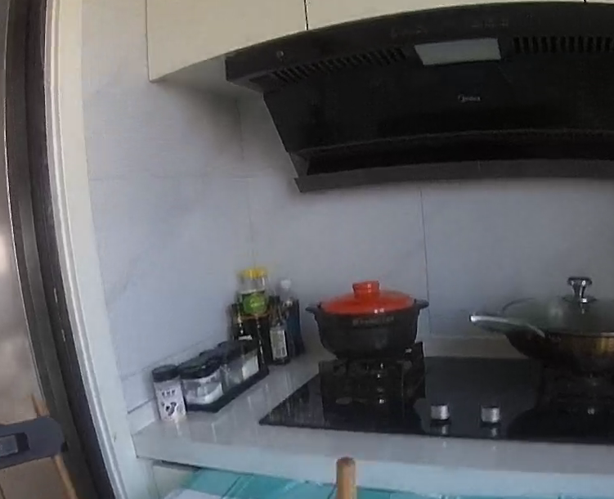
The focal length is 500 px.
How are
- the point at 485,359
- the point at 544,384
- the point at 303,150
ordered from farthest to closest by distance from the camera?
the point at 303,150, the point at 485,359, the point at 544,384

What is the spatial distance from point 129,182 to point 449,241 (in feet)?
2.452

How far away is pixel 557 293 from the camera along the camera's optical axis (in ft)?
3.601

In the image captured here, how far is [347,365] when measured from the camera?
1.009 meters

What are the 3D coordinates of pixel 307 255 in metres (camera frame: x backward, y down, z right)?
(-1.355, 0.016, 0.002)

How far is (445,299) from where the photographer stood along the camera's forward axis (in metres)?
1.219

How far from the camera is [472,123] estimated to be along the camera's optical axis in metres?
1.019

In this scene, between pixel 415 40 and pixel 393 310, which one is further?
pixel 393 310

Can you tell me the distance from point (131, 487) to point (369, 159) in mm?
891

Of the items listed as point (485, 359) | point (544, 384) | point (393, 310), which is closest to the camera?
point (544, 384)

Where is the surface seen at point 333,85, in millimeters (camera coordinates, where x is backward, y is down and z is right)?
(-1067, -365, 51)

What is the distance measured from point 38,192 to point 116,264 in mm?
215

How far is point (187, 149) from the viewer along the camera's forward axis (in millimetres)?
1178

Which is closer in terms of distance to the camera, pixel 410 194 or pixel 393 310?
pixel 393 310

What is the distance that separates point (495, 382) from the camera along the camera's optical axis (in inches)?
37.52

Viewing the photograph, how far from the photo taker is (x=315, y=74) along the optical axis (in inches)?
41.11

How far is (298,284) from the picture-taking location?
4.498 ft

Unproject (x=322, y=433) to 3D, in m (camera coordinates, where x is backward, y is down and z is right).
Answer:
(-0.824, 0.314, 0.025)

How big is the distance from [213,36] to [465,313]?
873 mm

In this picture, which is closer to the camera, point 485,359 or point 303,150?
point 485,359

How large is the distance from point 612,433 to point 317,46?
33.73 inches

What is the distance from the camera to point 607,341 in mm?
711

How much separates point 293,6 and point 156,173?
17.82 inches
